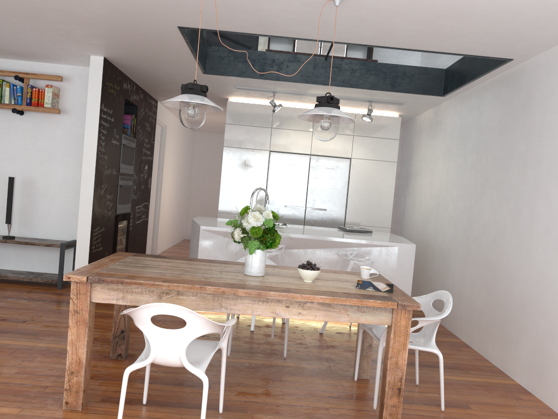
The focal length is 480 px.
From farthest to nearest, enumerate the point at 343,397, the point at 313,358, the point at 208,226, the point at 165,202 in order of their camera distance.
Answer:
the point at 165,202, the point at 208,226, the point at 313,358, the point at 343,397

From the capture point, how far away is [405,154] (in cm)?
719

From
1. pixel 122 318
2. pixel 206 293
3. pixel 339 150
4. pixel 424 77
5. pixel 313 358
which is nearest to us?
pixel 206 293

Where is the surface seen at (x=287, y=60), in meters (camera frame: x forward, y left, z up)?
(5.36, -0.09, 1.65)

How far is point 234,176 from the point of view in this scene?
6617mm

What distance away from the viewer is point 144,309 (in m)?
2.25

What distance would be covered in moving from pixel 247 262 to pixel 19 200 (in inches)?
152

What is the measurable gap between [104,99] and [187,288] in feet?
10.9

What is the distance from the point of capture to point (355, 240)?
4756mm

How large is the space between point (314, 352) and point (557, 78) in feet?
8.99

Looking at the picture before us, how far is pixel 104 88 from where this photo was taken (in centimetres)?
511

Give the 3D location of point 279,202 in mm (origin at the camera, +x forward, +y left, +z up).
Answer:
(6655, -11, 94)

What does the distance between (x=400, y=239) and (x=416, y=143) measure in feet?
7.04

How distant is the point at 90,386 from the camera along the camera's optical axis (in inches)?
114

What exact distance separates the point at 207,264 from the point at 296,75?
9.51ft

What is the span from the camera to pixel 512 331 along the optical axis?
3769mm

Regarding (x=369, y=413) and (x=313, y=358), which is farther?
(x=313, y=358)

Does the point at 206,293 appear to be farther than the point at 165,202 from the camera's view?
No

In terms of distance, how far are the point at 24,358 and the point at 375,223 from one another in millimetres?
4661

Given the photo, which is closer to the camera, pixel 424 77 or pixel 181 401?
pixel 181 401

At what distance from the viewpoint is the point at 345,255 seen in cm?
480

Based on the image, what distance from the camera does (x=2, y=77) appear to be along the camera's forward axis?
5.54m

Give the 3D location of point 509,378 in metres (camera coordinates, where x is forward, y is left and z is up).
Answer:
(3.71, -1.77, -1.30)
